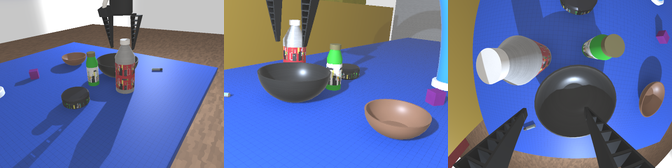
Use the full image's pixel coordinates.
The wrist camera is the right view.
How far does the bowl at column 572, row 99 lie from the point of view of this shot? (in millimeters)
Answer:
257 mm from the camera.
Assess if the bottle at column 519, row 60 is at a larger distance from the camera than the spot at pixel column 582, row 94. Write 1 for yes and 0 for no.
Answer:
0
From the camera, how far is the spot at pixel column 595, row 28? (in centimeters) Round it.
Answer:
About 21 cm.
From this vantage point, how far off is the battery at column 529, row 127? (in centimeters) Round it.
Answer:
It's roughly 28 cm from the lens.
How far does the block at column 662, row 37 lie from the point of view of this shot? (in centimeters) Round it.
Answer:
I'd estimate 17 cm.
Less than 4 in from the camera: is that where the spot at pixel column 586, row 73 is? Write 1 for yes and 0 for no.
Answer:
0
